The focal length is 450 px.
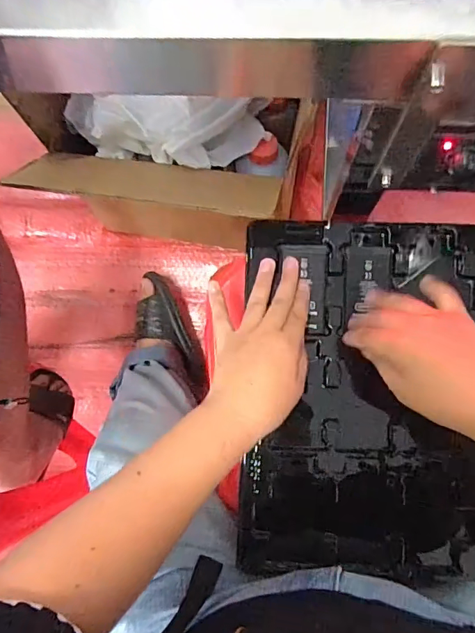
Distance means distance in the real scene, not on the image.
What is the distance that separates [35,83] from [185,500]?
59.1cm

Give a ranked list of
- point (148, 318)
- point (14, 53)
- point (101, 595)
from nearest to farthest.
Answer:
point (101, 595), point (14, 53), point (148, 318)

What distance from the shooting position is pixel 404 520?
1.295 feet

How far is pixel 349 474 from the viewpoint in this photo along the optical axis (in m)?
0.405

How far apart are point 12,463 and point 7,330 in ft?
0.741

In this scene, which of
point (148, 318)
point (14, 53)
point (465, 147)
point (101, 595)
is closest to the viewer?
point (101, 595)

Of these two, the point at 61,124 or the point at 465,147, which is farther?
the point at 61,124

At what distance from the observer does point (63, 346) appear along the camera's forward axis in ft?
3.262

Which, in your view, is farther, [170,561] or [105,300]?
[105,300]

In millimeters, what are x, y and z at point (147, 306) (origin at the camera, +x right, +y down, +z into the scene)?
(-177, -18, 899)

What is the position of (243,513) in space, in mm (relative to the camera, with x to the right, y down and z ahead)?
(5, 184, 403)

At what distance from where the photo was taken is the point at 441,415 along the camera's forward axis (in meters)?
0.303

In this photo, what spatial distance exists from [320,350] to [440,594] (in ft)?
0.825

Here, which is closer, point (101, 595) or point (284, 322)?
point (101, 595)

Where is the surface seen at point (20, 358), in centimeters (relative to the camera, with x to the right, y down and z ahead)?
(-31.2, 6.2, 66.1)

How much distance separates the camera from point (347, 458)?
40.8cm

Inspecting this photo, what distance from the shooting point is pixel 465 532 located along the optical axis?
387 mm

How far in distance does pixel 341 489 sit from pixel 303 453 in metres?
0.049

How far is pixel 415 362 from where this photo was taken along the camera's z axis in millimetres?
313

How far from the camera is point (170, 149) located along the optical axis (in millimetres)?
682

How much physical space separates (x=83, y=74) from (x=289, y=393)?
0.570 m

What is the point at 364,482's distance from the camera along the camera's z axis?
1.321ft

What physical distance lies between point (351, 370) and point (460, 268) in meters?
0.142
